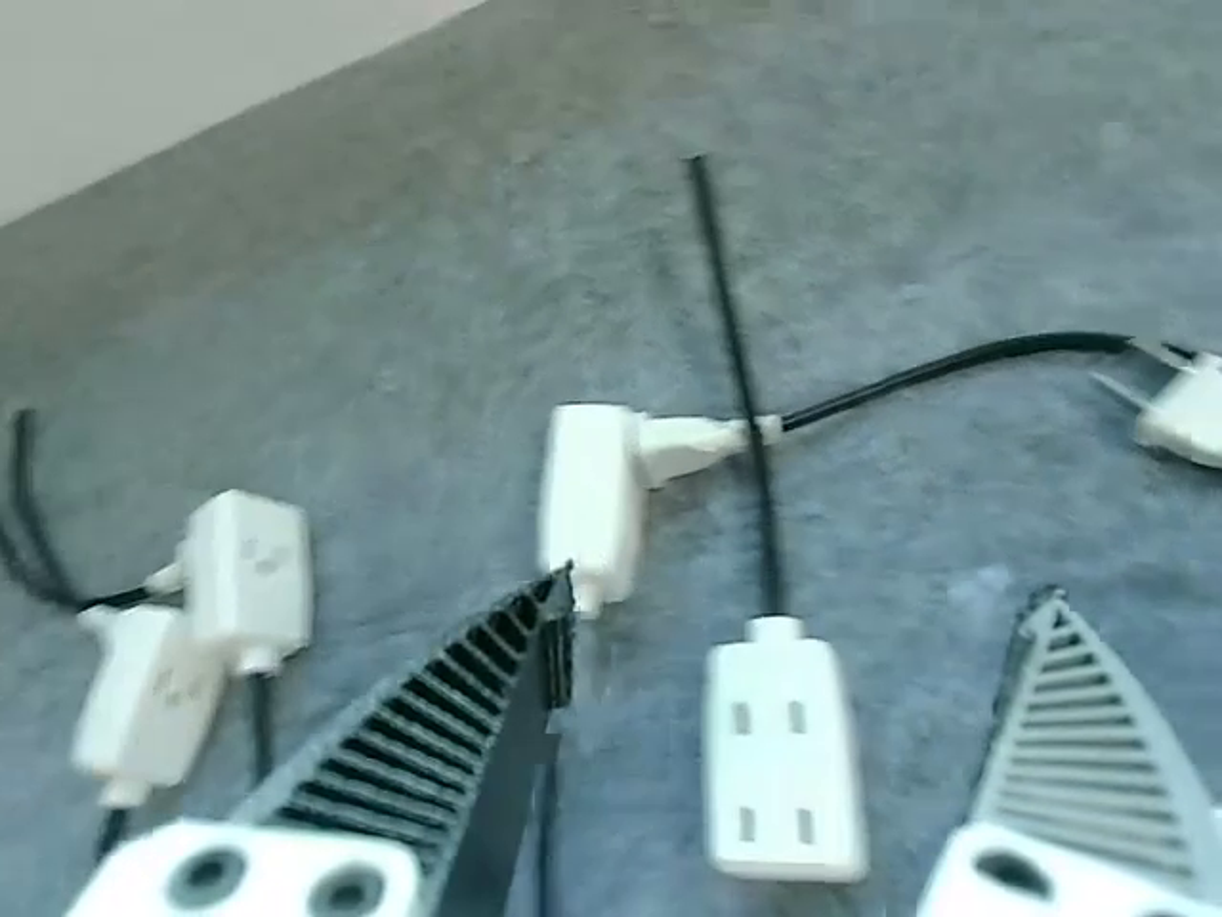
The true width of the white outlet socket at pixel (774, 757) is 3.5 cm.
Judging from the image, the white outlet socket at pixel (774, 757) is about 6.2 cm long.
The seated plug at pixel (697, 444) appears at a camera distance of 26.5 cm.
